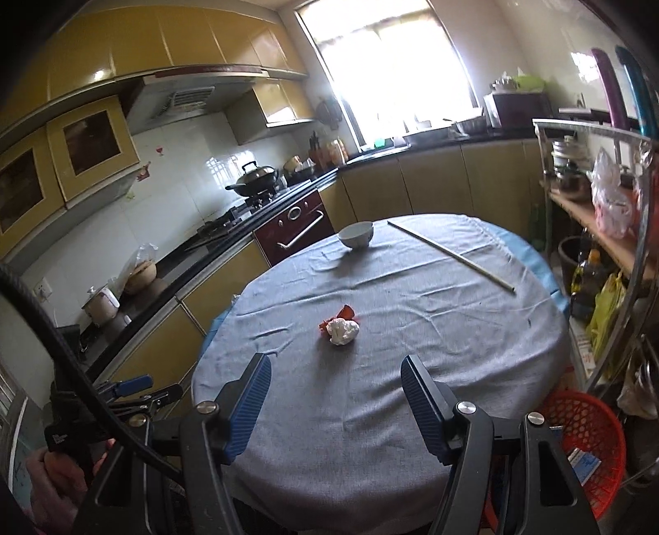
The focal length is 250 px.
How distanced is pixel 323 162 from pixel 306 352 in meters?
2.004

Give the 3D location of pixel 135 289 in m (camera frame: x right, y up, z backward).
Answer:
(-0.839, 0.003, -0.833)

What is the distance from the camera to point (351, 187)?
1675 millimetres

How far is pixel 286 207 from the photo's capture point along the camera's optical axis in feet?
3.816

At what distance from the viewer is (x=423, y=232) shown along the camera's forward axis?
2.295 ft

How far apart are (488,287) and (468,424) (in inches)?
16.81

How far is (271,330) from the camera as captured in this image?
57.4cm

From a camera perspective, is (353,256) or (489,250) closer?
(489,250)

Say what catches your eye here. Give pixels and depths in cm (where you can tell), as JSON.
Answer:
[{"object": "red plastic basket", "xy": [585, 445]}, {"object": "paper ball", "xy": [343, 330], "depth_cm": 43.8}]

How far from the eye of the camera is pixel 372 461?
253mm

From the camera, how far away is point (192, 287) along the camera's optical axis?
0.750m

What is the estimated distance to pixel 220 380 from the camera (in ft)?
1.584

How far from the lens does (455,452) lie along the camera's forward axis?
62 mm

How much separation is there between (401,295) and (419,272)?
0.085 m

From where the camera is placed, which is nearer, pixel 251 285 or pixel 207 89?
pixel 251 285

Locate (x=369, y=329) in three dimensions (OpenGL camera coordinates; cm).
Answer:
(6.5, -7.1, -45.7)

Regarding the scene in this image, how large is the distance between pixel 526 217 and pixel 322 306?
1.517 metres

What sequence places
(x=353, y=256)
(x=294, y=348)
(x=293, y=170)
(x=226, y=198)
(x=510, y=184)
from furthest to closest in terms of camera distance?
(x=293, y=170) > (x=226, y=198) > (x=510, y=184) > (x=353, y=256) > (x=294, y=348)
